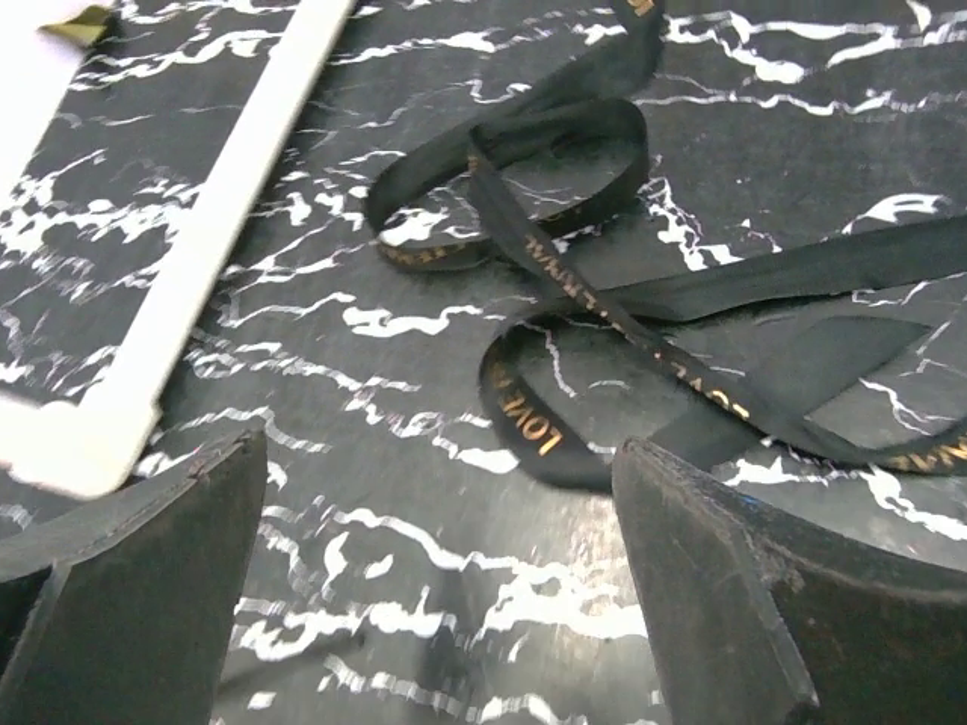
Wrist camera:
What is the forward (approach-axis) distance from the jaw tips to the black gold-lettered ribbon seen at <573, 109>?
21.9 centimeters

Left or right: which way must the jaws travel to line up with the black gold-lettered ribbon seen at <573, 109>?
right

